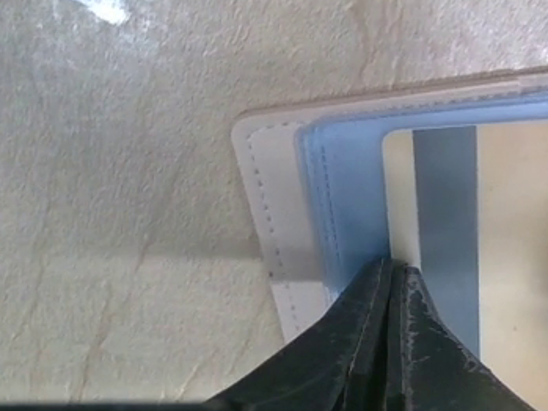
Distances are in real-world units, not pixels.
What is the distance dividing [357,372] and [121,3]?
79 millimetres

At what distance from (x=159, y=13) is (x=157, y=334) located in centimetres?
8.0

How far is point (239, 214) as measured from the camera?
0.151 metres

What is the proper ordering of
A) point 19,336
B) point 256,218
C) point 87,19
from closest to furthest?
point 87,19
point 256,218
point 19,336

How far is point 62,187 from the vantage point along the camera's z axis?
0.150 meters

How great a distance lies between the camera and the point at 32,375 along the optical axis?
18.3cm

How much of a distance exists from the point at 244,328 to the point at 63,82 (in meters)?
0.071

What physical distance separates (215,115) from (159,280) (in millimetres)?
45

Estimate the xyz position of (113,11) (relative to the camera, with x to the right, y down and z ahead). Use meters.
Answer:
(-0.028, -0.035, 0.127)

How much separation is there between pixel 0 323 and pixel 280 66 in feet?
0.302

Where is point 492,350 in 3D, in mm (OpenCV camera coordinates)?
(55, 37, 164)

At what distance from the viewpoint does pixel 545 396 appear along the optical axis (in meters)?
0.172

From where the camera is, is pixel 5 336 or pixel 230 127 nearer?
pixel 230 127

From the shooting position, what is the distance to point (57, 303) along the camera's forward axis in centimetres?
16.9

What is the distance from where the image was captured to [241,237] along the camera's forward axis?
155 mm

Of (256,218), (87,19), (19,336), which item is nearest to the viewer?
(87,19)

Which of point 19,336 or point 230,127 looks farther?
point 19,336

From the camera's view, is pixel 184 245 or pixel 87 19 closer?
pixel 87 19

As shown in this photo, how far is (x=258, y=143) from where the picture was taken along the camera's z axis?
0.141 meters

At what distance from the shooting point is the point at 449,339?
0.316ft

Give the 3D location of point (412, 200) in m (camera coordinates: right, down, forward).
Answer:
(0.030, -0.001, 0.144)

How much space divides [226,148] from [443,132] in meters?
0.044

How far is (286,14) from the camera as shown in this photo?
125 mm
